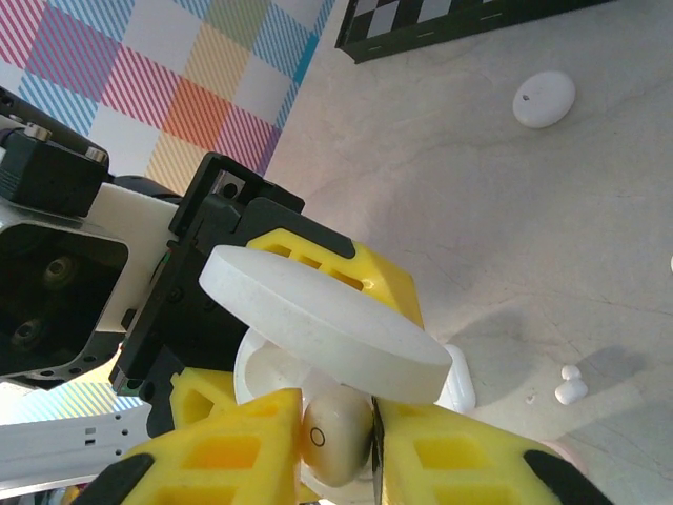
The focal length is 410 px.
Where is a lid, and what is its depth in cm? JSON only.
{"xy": [326, 320], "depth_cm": 6.9}
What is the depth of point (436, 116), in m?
0.453
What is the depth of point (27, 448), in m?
0.349
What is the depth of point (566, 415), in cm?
29.8
